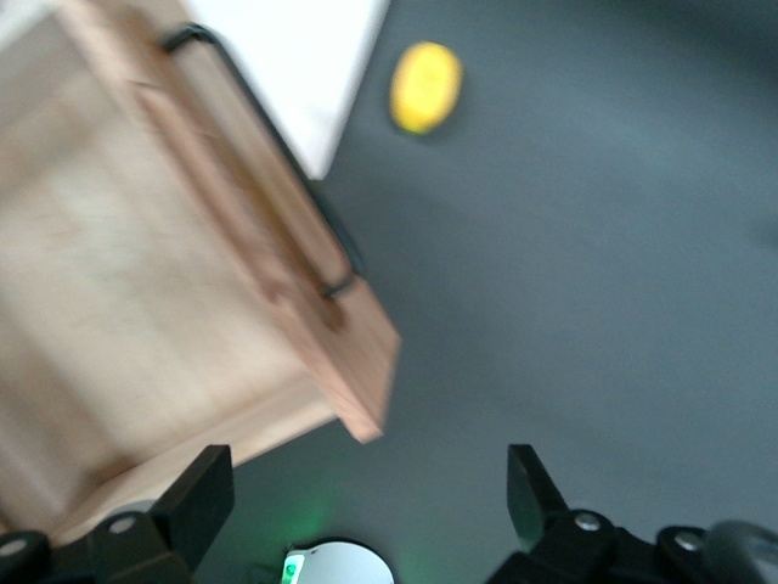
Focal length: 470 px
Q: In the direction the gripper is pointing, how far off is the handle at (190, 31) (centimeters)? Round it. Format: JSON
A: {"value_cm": 10}
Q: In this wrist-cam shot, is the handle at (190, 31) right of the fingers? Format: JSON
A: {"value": false}
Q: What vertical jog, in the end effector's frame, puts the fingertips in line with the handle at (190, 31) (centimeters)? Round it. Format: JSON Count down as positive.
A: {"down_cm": -17}
